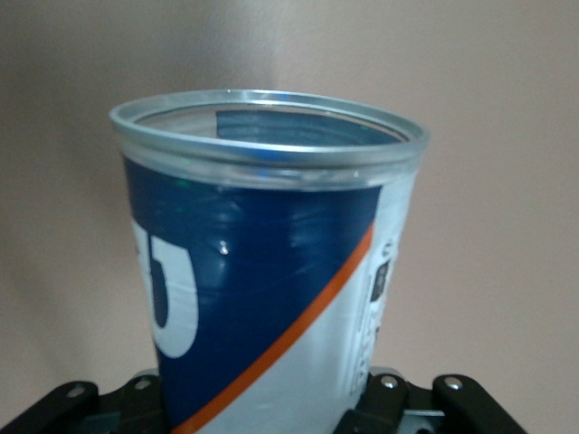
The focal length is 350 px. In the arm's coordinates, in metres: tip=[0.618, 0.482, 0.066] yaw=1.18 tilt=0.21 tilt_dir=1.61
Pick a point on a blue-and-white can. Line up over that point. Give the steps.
Blue-and-white can: pixel (270, 271)
Going straight down, the gripper lands at: (254, 304)
Offset right in the image ≈ -0.007 m (as if seen from straight overhead; perspective puts the point's pixel right of the landing spot)
Offset up in the image ≈ 0.047 m
Image right, in the arm's axes = (cos(yaw), sin(yaw)) = (cos(1.18), sin(1.18)) = (0.381, 0.925)
Image up, in the arm's axes = (-sin(yaw), cos(yaw)) = (-0.925, 0.381)
Move = offset right * image right + offset up * image up = -0.007 * (0.381, 0.925) + 0.047 * (-0.925, 0.381) = (-0.046, 0.011) m
Target = tip + move = (0.618, 0.482) + (-0.046, 0.011) = (0.572, 0.493) m
Length of the move = sqrt((-0.046)^2 + 0.011^2) = 0.047 m
Lined up to begin with (within 0.02 m)? 0.047 >= 0.02, so no
